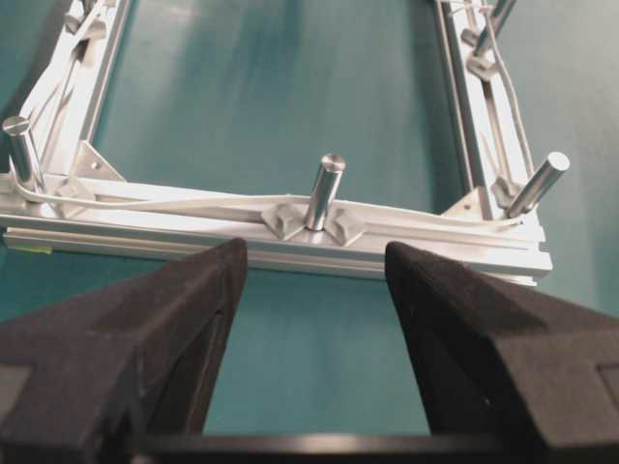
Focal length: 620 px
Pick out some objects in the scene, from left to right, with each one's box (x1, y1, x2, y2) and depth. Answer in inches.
1. aluminum frame: [0, 0, 552, 285]; 14.0 in
2. silver metal peg: [2, 116, 44, 193]; 11.4 in
3. white cable: [15, 182, 523, 228]; 13.0 in
4. white cable: [19, 0, 104, 119]; 14.5 in
5. silver metal peg: [305, 154, 346, 231]; 11.7 in
6. white cable: [483, 10, 535, 177]; 17.5 in
7. silver metal peg: [507, 152, 571, 218]; 12.7 in

